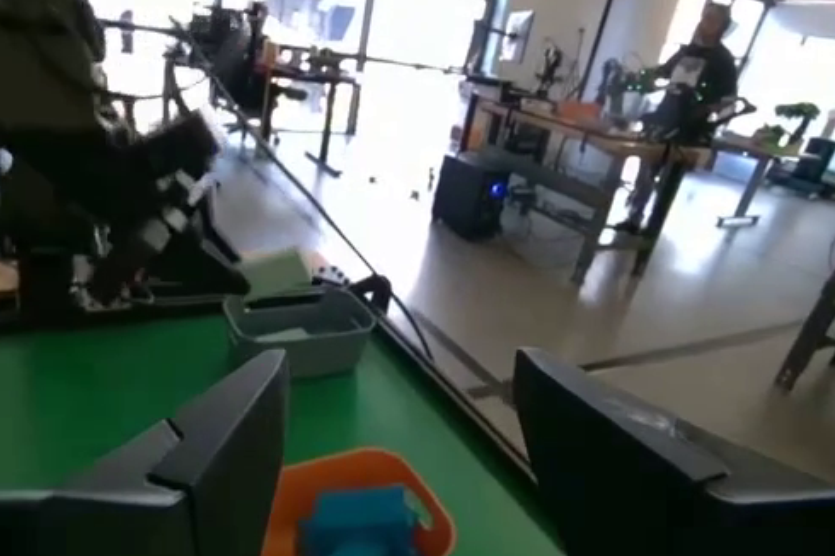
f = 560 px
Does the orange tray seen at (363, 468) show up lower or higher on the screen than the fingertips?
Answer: lower
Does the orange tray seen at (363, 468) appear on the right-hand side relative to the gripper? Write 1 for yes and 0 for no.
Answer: 0
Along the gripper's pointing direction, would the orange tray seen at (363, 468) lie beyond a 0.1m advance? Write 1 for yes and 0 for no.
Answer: 1
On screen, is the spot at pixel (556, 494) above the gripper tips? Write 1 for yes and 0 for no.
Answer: 0
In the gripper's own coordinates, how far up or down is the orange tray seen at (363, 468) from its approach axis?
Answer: 0.218m down
